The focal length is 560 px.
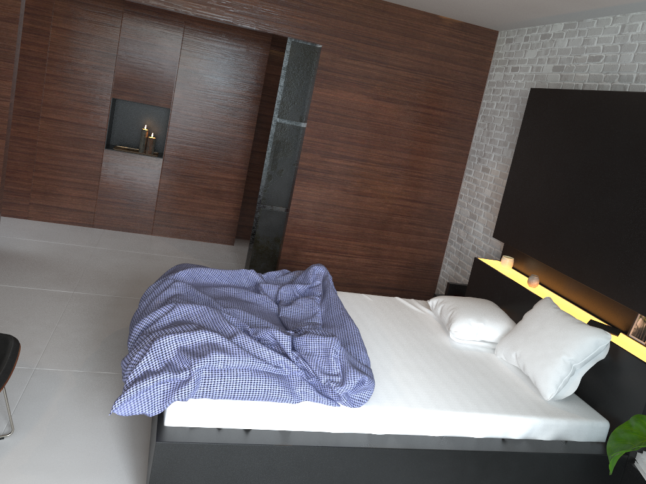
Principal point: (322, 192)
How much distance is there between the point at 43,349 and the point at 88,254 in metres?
1.72

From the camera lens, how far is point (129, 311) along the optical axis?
12.5ft

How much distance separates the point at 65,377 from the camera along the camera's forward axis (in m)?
2.89

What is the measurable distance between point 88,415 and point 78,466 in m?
0.36

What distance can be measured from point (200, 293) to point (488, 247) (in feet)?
8.34

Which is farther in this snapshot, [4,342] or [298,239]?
[298,239]

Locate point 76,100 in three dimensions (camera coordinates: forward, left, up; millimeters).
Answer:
(5248, 2326, 865)

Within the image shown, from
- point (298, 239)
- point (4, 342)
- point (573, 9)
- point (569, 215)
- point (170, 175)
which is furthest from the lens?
point (170, 175)

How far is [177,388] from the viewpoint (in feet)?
6.88

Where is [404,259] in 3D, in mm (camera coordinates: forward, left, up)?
(5035, -733, -612)

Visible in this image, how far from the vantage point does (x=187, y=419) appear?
2.14m

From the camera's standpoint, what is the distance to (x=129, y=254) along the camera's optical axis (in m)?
4.95

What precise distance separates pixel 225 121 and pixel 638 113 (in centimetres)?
376

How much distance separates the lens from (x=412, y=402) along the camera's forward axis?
247 centimetres

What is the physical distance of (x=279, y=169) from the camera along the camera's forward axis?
469 centimetres

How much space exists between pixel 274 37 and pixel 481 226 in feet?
9.53

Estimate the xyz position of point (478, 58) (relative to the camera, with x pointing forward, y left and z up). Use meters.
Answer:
(4.82, -1.34, 1.15)

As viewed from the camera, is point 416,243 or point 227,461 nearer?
point 227,461

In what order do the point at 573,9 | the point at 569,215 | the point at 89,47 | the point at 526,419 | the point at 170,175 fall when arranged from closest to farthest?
the point at 526,419, the point at 569,215, the point at 573,9, the point at 89,47, the point at 170,175

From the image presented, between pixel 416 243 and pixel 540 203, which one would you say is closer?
pixel 540 203

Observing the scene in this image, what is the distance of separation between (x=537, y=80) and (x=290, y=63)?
1.92 meters

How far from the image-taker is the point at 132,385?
207 cm

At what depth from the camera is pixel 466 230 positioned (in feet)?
15.8
